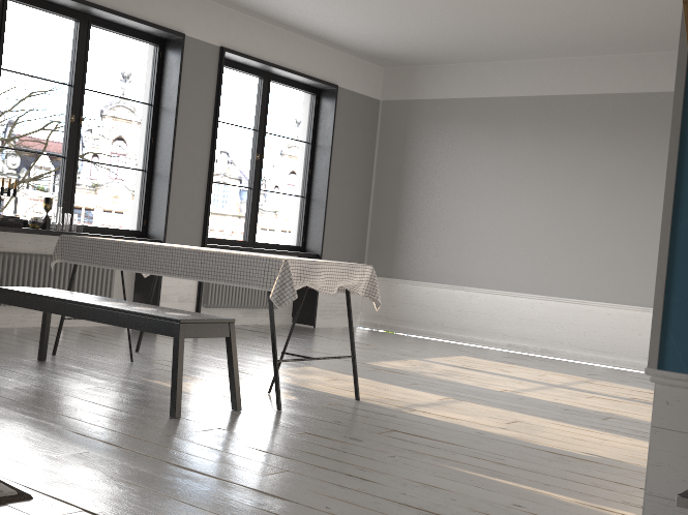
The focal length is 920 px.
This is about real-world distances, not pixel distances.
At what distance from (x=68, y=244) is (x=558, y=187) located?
17.5 feet

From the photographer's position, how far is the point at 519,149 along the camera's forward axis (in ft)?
31.3

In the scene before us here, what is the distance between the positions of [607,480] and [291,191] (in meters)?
54.7

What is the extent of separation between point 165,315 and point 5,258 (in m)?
3.11

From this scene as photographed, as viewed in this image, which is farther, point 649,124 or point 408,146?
point 408,146

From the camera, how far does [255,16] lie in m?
8.66

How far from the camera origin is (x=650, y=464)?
107 inches

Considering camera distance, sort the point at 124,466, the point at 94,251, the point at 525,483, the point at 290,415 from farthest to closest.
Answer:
the point at 94,251, the point at 290,415, the point at 525,483, the point at 124,466

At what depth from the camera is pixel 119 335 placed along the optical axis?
7.29m

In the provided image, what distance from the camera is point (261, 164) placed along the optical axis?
9.28 metres

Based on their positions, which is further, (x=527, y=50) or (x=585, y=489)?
(x=527, y=50)

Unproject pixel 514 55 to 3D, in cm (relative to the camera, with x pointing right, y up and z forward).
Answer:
(173, 206, 940)

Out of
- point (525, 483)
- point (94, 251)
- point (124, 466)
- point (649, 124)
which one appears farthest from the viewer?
point (649, 124)

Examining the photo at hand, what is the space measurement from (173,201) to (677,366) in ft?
19.6

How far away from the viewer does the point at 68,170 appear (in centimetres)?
737

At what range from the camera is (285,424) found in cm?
436

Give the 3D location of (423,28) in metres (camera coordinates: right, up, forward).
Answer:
(0.74, 2.14, 8.60)

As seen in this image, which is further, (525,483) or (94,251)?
(94,251)

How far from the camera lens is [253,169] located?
9.21 meters

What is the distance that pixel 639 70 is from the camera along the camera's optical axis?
29.1ft

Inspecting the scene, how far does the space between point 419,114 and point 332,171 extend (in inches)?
48.0

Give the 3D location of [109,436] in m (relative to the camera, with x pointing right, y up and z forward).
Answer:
(-0.96, -0.74, 3.71)

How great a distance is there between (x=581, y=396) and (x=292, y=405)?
2508mm
